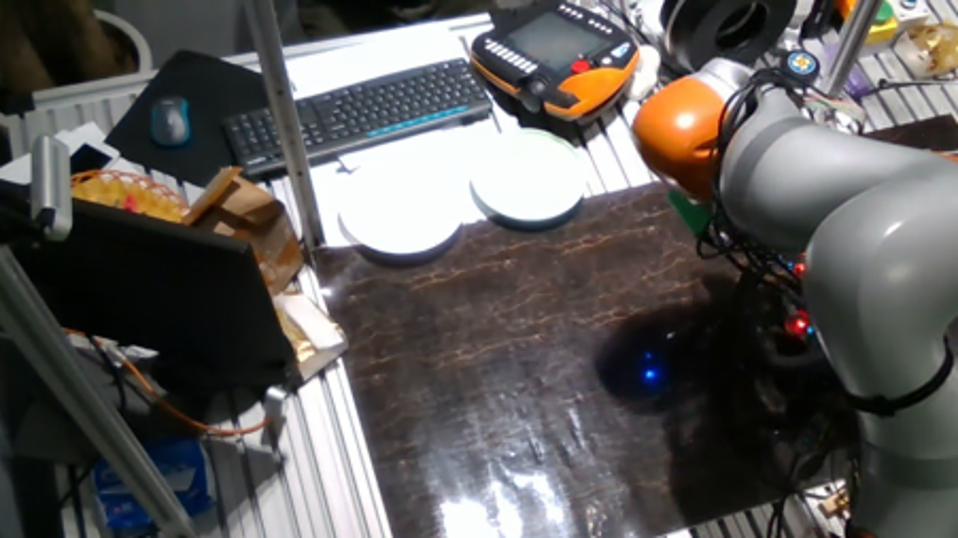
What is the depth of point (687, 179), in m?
1.150
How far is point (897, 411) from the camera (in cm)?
87.5
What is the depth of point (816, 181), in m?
0.942
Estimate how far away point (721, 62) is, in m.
1.148
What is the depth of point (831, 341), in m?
0.857
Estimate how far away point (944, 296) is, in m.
0.815
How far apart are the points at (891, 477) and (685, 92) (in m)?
0.504
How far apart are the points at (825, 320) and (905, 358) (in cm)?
7.6
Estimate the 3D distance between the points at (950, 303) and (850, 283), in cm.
9.1
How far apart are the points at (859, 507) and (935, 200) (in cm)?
32.0
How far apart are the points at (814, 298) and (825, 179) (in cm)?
15.8
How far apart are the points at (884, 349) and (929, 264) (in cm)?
8.1
